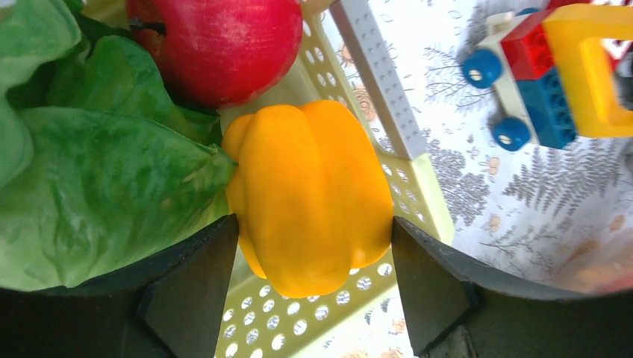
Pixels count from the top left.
open gripper how much for the yellow pepper? 67 millimetres
depth from camera for the pale green basket 141 millimetres
Report the point-to-point distance between the yellow pepper @ (306, 171) and the pale green basket @ (377, 74). 54 millimetres
